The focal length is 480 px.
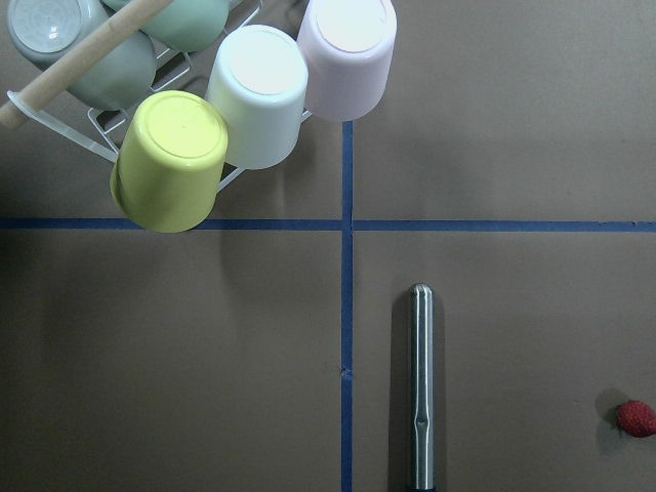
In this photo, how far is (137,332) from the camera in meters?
0.431

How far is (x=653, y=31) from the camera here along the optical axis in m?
0.453

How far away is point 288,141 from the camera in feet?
1.130

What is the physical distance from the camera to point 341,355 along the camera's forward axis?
43.1 centimetres

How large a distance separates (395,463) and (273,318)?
16.9 centimetres

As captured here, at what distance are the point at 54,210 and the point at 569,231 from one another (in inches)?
18.68

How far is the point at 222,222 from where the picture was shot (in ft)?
1.439

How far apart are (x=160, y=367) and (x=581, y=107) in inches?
18.01

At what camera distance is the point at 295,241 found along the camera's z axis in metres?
0.438

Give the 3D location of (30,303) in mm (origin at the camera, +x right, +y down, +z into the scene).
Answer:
(-271, 50, 433)

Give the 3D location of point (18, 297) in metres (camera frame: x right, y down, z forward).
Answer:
(-0.282, 0.045, 0.433)

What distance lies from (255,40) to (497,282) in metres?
0.292

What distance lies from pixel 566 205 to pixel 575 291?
0.080 m

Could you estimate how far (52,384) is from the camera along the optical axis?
428mm

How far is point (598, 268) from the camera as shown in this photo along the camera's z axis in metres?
0.437

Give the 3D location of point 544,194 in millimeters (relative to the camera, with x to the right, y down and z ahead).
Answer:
(200, -51, 441)

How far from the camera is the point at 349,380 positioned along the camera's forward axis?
1.408 feet

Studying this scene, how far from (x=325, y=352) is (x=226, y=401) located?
0.099 meters
